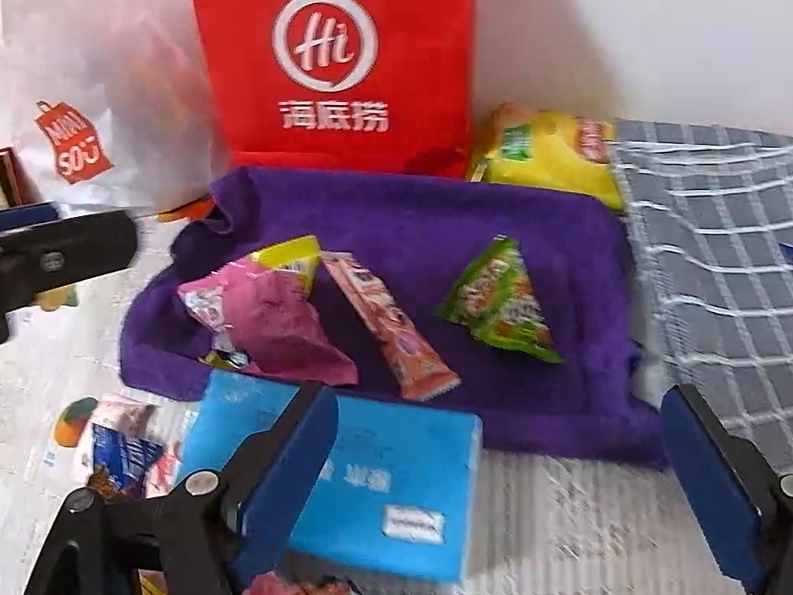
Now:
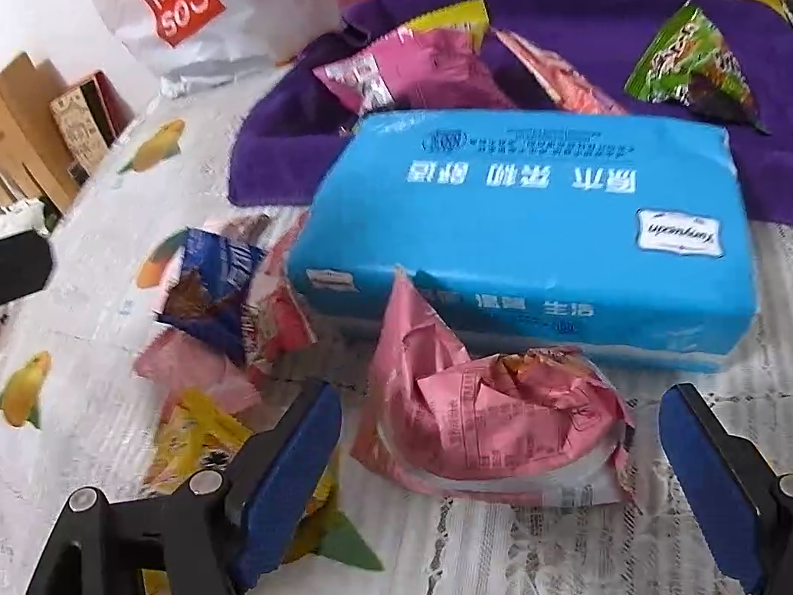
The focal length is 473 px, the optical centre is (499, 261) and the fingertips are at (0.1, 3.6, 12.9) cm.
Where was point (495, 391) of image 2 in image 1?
out of view
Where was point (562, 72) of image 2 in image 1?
[379, 310]
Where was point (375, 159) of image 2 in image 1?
[218, 430]
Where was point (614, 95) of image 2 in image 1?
[423, 327]
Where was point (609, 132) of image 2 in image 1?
[381, 429]
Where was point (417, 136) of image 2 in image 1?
[247, 410]
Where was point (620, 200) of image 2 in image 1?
[376, 496]
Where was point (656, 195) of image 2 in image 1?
[402, 492]
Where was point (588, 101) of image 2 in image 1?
[395, 343]
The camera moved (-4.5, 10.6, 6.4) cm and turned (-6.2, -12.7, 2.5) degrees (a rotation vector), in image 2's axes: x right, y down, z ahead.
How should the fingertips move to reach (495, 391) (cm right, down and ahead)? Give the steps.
Same point in image 1: out of view, so can't triangulate
Estimated depth ≈ 11.5 cm
Right of the camera = (x - centre x) × depth / focal length = (495 - 499) × 11.5 / 473 = -0.1 cm
Down from the camera = (y - centre y) × depth / focal length = (391 - 261) × 11.5 / 473 = 3.2 cm
From the fingertips = (right, down, depth) - fingertips = (-0.1, 3.2, 11.5) - (0.1, 3.6, 12.9) = (-0.2, -0.4, -1.4) cm
Between the fingers? yes
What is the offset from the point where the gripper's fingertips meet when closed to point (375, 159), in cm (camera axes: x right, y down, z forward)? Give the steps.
Same point in image 1: (218, 430)
Lens distortion: too large to triangulate
Estimated depth ≈ 17.1 cm
Right of the camera ≈ -4.6 cm
Down from the camera ≈ -3.9 cm
From the fingertips = (right, down, depth) - fingertips = (-4.6, -3.9, 17.1) - (0.1, 3.6, 12.9) = (-4.7, -7.5, 4.2) cm
Between the fingers? no
